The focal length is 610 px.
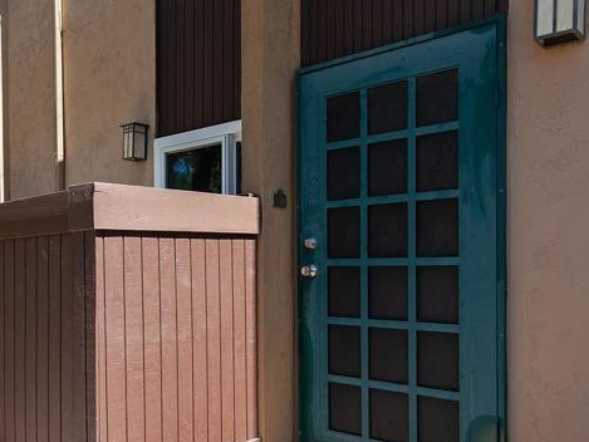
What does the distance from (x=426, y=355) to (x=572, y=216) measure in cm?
100

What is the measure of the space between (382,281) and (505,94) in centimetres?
116

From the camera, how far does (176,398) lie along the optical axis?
10.3 feet

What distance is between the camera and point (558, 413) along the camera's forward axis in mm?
3230

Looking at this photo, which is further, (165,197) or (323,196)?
(323,196)

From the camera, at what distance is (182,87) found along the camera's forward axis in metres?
4.83

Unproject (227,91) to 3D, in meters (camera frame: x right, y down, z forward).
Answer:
(-0.51, -0.94, 4.53)

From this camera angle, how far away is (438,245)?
3599mm

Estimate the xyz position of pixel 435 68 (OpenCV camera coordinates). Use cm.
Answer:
(72, -82, 369)

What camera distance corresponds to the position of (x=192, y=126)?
4.73 m

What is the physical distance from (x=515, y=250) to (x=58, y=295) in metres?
2.36

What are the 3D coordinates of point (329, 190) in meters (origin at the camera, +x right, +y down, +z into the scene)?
(0.19, -0.18, 3.98)

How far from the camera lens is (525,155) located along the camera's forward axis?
3421mm

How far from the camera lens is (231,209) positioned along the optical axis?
11.8 feet

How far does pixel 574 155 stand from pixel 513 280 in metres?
0.66

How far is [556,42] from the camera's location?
3.37m

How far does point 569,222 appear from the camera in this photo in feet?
10.8

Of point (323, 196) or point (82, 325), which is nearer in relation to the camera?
point (82, 325)

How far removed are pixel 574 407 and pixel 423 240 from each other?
109 cm

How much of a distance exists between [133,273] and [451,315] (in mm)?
1749

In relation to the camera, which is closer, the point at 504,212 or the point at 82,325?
the point at 82,325
